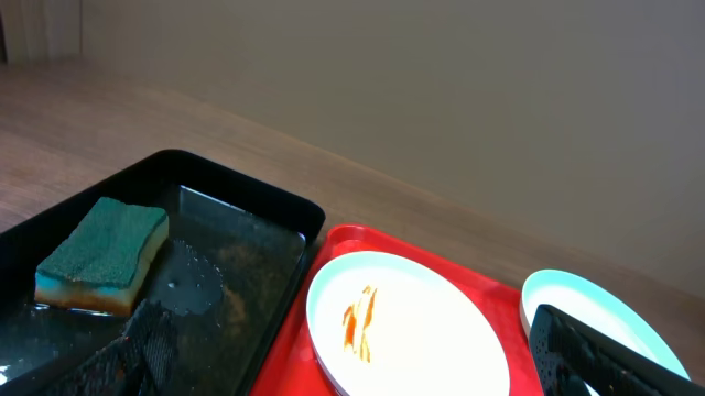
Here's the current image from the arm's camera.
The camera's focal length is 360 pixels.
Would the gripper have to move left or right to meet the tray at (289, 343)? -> Left
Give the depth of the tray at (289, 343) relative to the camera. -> 27.2 centimeters
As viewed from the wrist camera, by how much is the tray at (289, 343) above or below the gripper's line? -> 14.7 centimeters down
